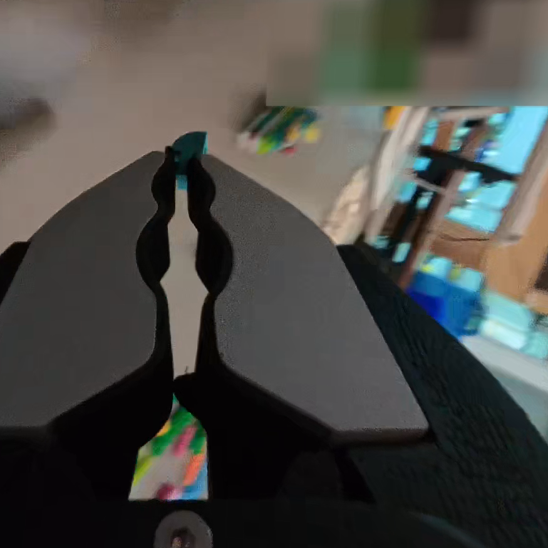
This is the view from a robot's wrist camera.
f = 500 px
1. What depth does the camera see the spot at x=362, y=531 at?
58mm
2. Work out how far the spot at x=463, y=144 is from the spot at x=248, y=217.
2536mm
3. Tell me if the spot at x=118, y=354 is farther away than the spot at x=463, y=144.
no
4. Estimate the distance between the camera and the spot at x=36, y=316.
77mm
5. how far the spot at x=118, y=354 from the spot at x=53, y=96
86mm
